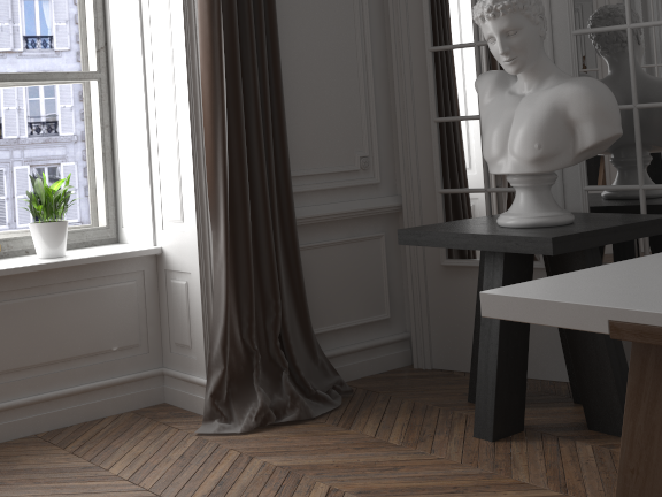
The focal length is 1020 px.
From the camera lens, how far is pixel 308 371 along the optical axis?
4485mm

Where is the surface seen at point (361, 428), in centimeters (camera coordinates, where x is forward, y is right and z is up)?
(408, 11, -69)

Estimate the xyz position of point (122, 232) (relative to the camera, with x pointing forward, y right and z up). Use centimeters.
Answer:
(476, -98, 7)

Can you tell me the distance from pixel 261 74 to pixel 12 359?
1556 mm

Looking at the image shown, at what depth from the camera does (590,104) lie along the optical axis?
3.71 m

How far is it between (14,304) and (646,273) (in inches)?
102

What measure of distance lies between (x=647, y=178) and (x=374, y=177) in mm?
1270

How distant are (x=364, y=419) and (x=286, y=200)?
0.96 meters

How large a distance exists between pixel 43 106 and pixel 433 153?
3.70 metres

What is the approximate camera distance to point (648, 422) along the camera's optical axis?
2286 millimetres

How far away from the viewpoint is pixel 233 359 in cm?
426

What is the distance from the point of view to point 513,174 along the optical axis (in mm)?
3822

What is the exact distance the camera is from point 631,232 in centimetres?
378

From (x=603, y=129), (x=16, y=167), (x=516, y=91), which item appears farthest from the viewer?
(x=16, y=167)

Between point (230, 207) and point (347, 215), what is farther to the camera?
point (347, 215)

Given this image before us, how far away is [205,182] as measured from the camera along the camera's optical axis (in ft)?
14.0

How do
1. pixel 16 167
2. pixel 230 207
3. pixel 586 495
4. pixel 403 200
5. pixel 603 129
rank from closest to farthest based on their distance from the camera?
pixel 586 495, pixel 603 129, pixel 230 207, pixel 403 200, pixel 16 167

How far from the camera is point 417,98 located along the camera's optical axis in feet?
15.8

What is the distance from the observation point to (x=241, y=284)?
427 centimetres

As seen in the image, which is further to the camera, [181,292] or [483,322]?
[181,292]

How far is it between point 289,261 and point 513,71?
51.3 inches

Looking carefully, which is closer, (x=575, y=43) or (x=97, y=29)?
(x=575, y=43)

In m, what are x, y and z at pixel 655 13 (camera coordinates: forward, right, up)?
(4.13, 1.33, 0.96)
